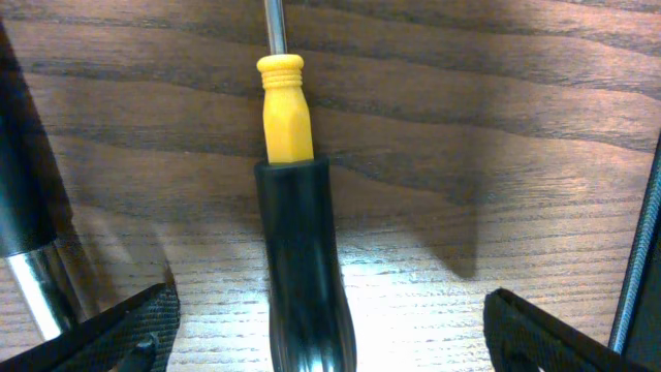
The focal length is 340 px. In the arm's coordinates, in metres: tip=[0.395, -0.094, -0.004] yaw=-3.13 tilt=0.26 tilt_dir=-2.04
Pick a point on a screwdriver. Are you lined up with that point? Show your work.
Screwdriver: pixel (311, 326)
Where the gripper would land: (329, 305)
Gap right in the image ≈ -0.006 m
Gap up in the image ≈ 0.002 m
Image right, in the arm's axes = (cos(yaw), sin(yaw)) = (cos(-3.13), sin(-3.13)) = (-1.000, -0.012)
Image up, in the arm's axes = (-sin(yaw), cos(yaw)) = (0.012, -1.000)
Move = gap right * image right + gap up * image up = -0.006 * (-1.000, -0.012) + 0.002 * (0.012, -1.000) = (0.006, -0.002) m
New position = tip + move = (0.395, -0.094) + (0.006, -0.002) = (0.401, -0.096) m
Length of the move = sqrt(0.006^2 + (-0.002)^2) = 0.006 m
Lined up (within 0.02 m)? 0.006 < 0.02, so yes
